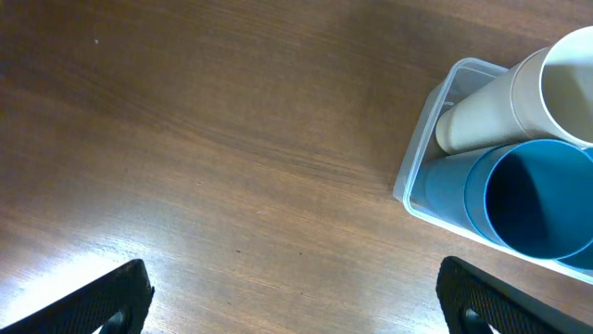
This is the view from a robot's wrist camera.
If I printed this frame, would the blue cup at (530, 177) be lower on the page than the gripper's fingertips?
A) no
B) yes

A

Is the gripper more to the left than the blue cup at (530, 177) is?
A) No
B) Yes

B

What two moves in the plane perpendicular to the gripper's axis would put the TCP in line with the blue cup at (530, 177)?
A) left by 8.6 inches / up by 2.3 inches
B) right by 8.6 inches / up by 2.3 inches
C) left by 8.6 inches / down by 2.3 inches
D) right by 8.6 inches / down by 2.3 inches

D

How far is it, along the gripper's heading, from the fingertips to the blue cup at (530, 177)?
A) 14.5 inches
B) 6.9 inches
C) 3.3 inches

B

